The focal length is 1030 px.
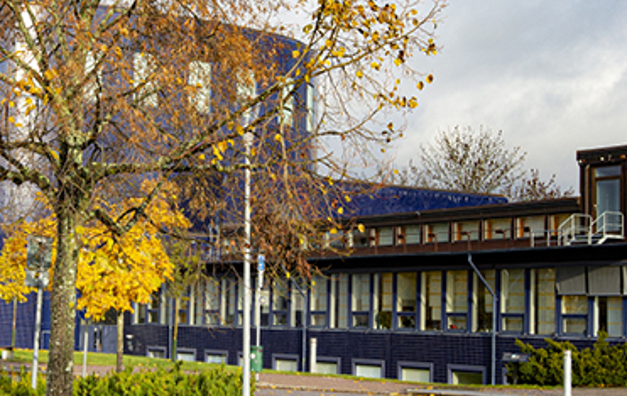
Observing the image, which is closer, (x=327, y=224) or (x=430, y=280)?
(x=327, y=224)

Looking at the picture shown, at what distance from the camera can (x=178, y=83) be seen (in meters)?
10.1

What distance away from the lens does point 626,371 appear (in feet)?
88.7

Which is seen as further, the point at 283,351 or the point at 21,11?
the point at 283,351

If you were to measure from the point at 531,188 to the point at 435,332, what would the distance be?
26235 mm

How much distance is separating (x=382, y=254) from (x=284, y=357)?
7.45m

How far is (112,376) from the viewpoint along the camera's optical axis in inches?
556

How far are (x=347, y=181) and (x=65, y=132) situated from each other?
2895 millimetres

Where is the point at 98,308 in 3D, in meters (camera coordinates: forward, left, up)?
(26.31, 5.57, -2.88)

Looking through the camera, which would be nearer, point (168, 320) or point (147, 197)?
point (147, 197)

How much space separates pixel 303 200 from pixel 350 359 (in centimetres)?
2899

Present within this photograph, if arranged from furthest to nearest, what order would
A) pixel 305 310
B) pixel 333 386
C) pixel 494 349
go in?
pixel 305 310, pixel 494 349, pixel 333 386

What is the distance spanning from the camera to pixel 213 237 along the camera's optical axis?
39.7 ft

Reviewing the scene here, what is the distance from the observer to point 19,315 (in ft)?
151

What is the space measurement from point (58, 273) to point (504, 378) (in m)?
24.7

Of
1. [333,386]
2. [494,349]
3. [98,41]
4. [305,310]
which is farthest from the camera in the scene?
[305,310]

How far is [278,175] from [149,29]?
2.21 m

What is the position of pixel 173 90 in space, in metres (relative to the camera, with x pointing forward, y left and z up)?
(10.35, 1.42, 1.08)

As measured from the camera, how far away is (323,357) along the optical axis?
3990 cm

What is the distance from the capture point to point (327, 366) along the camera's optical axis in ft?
131

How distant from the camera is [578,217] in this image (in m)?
37.2

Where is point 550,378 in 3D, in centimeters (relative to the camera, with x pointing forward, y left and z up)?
(2768, -610, -470)

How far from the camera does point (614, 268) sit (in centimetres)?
3132
